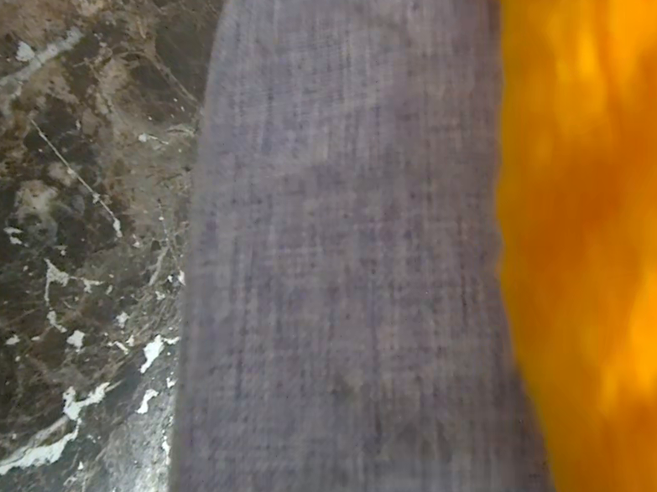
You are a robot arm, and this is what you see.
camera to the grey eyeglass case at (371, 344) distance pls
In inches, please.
2.8 in
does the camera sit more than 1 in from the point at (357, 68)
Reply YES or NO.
YES
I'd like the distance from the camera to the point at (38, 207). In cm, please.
19.5 cm
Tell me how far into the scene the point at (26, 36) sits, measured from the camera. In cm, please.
20.9 cm
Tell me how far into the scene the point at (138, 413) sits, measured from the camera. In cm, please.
19.9 cm
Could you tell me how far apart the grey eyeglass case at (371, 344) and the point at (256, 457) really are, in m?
0.019 m
